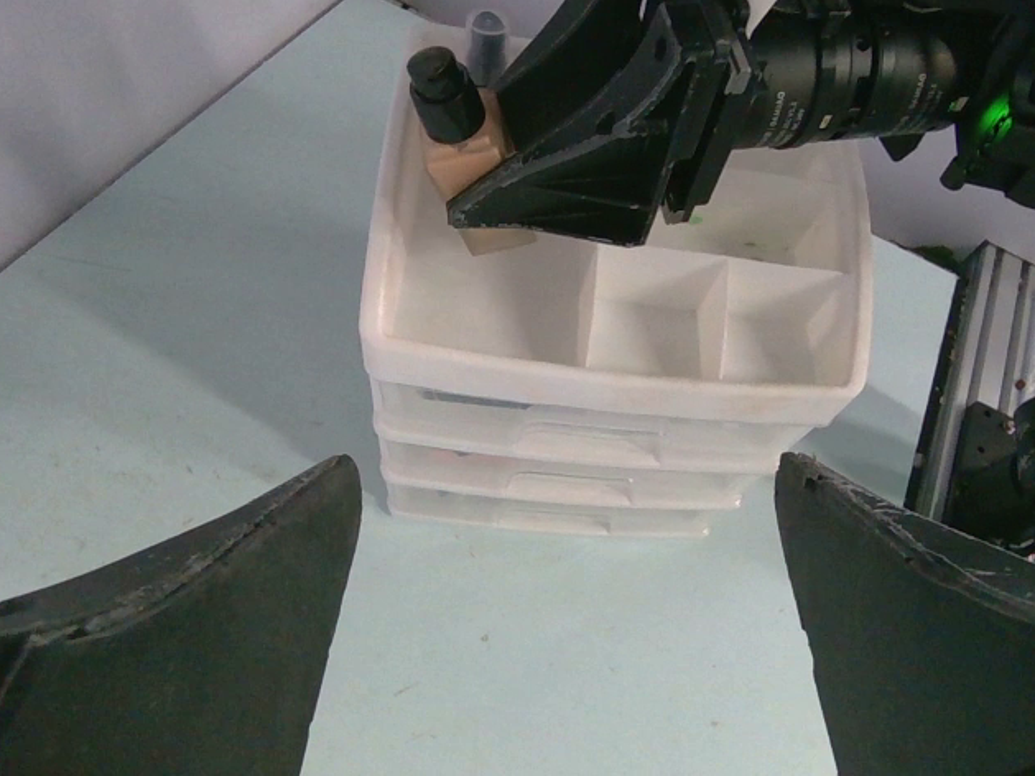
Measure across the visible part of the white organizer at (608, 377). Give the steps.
Physical size: about 23.1 cm
Edges: (362, 296), (866, 359)
Size in pixels = sqrt((866 - 362)^2 + (359 - 296)^2) = 508 px
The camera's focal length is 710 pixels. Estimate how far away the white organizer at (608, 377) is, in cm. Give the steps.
Depth = focal length * physical size / size in pixels = 710 * 23.1 / 508 = 32.3 cm
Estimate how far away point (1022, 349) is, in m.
0.679
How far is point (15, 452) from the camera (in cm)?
47.0
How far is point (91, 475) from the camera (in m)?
0.472
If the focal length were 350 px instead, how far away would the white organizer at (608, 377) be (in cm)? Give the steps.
Depth = focal length * physical size / size in pixels = 350 * 23.1 / 508 = 15.9 cm
